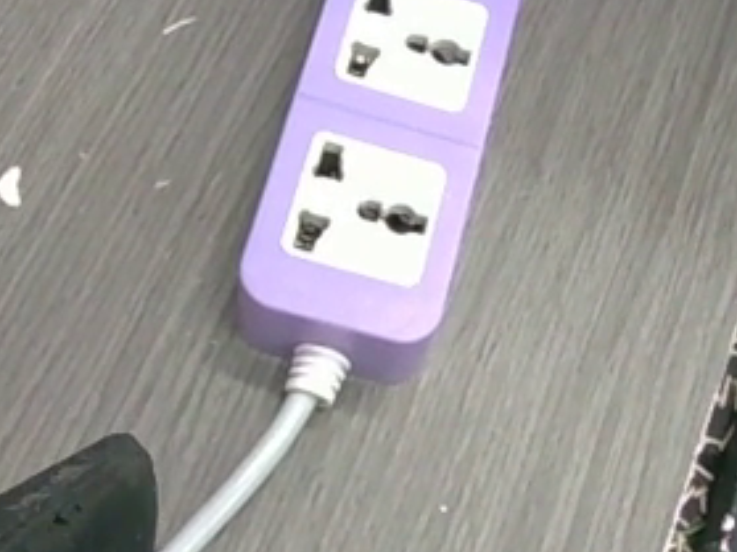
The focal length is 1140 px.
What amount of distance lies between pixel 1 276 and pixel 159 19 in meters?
0.084

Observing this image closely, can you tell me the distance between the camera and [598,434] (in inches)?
11.53

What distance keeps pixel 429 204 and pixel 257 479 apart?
0.077 meters

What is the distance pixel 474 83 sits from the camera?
0.957 feet

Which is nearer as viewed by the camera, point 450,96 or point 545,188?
point 450,96

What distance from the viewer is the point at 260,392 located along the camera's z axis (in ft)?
0.942

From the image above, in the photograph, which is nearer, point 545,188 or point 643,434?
point 643,434

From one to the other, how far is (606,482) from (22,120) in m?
0.178

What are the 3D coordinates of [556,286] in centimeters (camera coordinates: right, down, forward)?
(5.1, 0.3, 30.7)

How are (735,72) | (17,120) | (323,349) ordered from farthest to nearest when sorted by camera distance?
1. (735,72)
2. (17,120)
3. (323,349)

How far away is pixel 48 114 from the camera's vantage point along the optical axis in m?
0.309

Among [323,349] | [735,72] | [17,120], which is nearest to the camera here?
[323,349]

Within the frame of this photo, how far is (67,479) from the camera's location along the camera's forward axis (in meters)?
0.127

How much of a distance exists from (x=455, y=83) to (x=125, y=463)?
17.4cm

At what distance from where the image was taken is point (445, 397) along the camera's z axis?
29.2 centimetres

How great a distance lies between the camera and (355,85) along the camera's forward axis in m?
0.288

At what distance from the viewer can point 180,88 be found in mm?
316

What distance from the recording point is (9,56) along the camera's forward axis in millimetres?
314

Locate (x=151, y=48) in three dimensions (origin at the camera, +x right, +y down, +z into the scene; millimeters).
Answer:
(-58, -61, 319)

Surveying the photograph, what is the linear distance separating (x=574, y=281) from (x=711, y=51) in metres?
0.092

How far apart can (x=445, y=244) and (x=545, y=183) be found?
0.189 ft

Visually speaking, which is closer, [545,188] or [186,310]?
[186,310]

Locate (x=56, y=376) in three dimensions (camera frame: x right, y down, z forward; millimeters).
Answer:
(-74, 25, 283)
